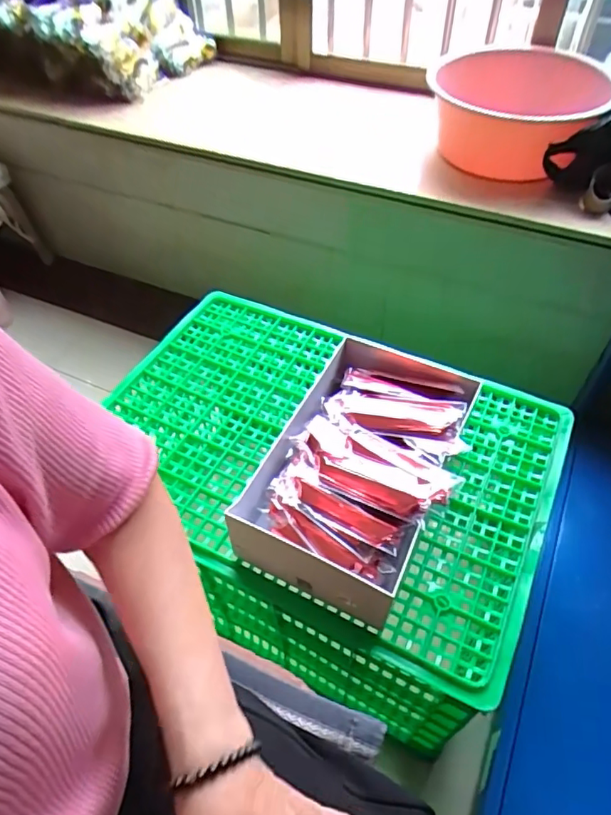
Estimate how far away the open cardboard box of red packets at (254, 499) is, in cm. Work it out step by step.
Endpoints: (395, 350), (300, 590)
True size ~ 33.2 cm
Apparent size = sqrt((395 - 300)**2 + (590 - 350)**2) = 258 px
Focal length ~ 530 px
Depth = focal length * true size / apparent size = 530 * 33.2 / 258 = 68.2 cm
